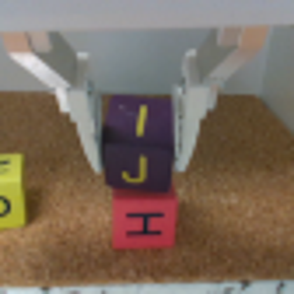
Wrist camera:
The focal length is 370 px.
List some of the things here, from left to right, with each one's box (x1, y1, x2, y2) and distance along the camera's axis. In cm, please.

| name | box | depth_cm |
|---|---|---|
| yellow letter block | [0, 154, 24, 228] | 20.8 |
| red letter block | [112, 189, 178, 248] | 19.9 |

